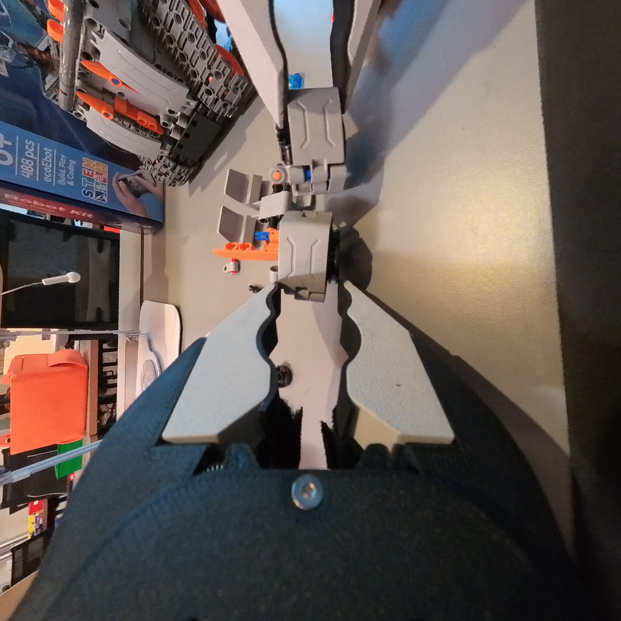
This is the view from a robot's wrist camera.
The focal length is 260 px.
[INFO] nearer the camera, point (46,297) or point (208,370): point (208,370)
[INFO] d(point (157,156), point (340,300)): 0.268 m
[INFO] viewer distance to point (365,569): 0.040 m
